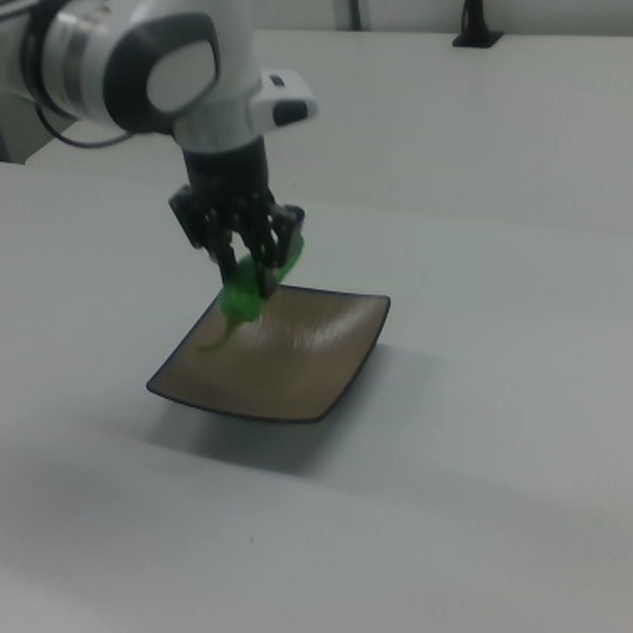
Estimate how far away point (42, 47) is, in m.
0.79
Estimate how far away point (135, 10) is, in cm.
76.1
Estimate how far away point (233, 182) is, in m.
0.90
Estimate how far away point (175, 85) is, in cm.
77.4
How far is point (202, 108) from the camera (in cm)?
84.9
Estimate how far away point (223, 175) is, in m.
0.90
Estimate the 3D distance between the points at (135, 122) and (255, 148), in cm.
15.2
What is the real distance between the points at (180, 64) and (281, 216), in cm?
20.7
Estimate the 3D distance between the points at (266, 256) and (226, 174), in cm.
10.8
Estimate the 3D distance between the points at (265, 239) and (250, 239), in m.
0.02
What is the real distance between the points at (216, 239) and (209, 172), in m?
0.10
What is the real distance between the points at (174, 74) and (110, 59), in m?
0.05
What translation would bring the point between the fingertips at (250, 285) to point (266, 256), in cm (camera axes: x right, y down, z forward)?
1.7, -2.9, -4.9
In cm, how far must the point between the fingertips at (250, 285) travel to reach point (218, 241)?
6.5
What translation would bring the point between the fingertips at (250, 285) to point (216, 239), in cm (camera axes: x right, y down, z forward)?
-3.1, -4.5, -4.1
